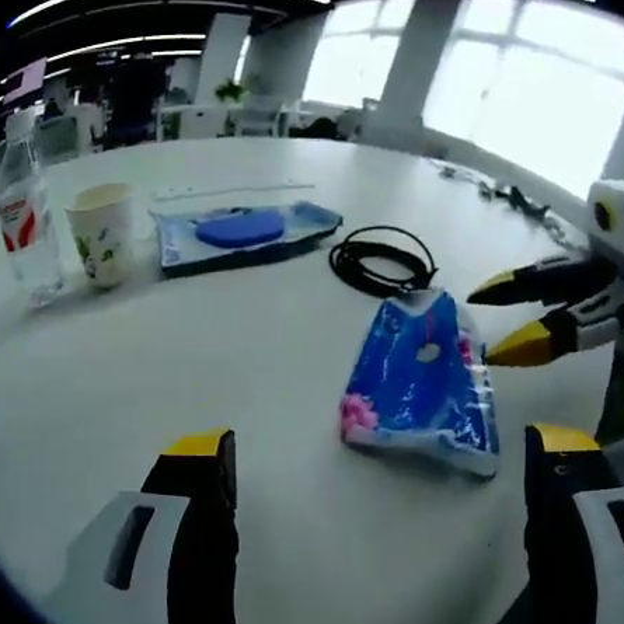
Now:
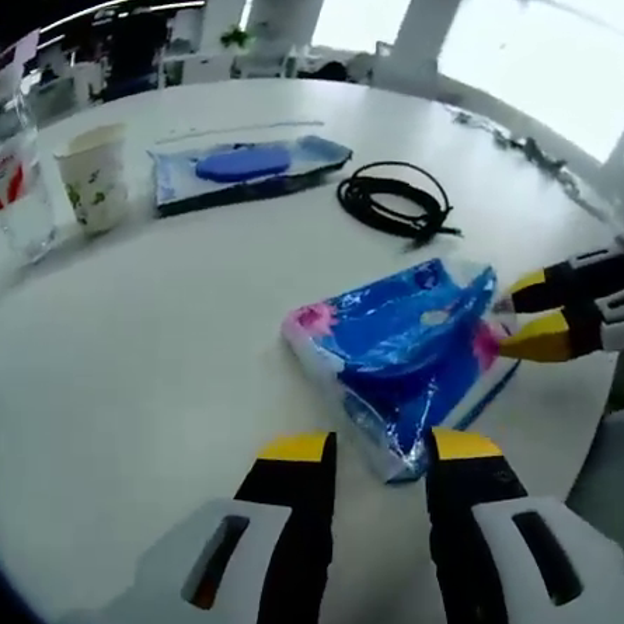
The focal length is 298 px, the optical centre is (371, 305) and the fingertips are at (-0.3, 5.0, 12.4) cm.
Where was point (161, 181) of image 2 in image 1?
[165, 243]
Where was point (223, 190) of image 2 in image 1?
[223, 255]
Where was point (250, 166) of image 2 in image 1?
[247, 232]
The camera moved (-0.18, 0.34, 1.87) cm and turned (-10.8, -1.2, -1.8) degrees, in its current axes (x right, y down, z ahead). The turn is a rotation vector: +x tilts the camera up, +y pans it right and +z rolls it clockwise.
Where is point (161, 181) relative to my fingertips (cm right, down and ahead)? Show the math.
In image 1: (165, 243)
Lens distortion: too large to triangulate
Estimated depth ≈ 20.7 cm
Right of the camera ≈ -19.4 cm
Down from the camera ≈ -11.5 cm
Offset = (right, down, depth) - fingertips = (-19.4, -11.5, 20.7) - (-0.3, 5.0, 12.4) = (-19.1, -16.5, 8.3) cm
Between the fingers? no
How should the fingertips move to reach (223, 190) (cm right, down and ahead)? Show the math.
In image 1: (223, 255)
Lens distortion: too large to triangulate
Estimated depth ≈ 22.1 cm
Right of the camera ≈ -12.8 cm
Down from the camera ≈ -10.0 cm
Offset = (right, down, depth) - fingertips = (-12.8, -10.0, 22.1) - (-0.3, 5.0, 12.4) = (-12.5, -15.0, 9.7) cm
Between the fingers? no
